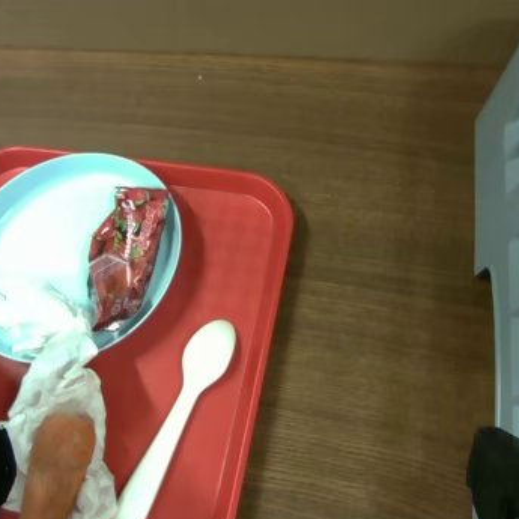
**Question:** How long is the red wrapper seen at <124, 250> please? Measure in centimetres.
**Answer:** Looks like 11.5cm.

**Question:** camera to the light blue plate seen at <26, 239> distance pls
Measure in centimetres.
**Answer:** 41.0cm, roughly.

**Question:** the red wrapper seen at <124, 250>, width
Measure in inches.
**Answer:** My estimate is 2.1in.

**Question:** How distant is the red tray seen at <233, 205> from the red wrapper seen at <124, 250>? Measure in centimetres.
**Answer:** Looks like 9.6cm.

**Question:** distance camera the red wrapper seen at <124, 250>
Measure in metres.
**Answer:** Roughly 0.378m from the viewpoint.

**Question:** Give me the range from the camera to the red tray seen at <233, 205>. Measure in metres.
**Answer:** Estimated at 0.403m.

